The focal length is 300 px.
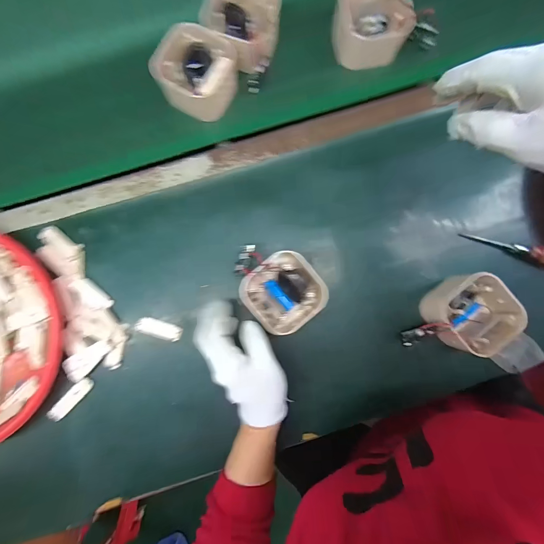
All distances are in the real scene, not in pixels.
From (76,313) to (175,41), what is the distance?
38.6 cm

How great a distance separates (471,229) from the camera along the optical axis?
0.44 m

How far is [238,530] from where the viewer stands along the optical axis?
0.33 metres

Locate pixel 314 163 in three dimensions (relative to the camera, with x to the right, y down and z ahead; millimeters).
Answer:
(61, -157, 430)

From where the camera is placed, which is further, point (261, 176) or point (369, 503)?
point (261, 176)

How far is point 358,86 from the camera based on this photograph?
67.6 cm

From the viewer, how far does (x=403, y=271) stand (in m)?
0.43

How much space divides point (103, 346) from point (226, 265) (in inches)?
7.75

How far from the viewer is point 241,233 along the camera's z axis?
1.395 ft

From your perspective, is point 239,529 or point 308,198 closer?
point 239,529

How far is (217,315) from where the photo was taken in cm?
34.1

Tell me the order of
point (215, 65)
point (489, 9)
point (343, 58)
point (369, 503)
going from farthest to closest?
1. point (489, 9)
2. point (343, 58)
3. point (215, 65)
4. point (369, 503)

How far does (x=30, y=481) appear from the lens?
1.528 feet

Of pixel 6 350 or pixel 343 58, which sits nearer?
pixel 6 350

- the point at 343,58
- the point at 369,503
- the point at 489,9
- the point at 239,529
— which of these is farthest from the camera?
the point at 489,9

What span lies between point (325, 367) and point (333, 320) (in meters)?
0.07

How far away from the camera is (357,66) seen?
456 mm

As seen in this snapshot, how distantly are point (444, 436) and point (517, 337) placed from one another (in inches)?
8.08

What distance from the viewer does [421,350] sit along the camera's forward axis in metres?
0.42

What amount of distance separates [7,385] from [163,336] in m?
0.22

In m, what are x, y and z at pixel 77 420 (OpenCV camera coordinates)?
(-0.271, 0.207, 0.416)

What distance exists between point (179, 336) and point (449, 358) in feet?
1.23

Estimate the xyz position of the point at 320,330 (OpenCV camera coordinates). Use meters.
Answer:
(0.070, 0.084, 0.429)
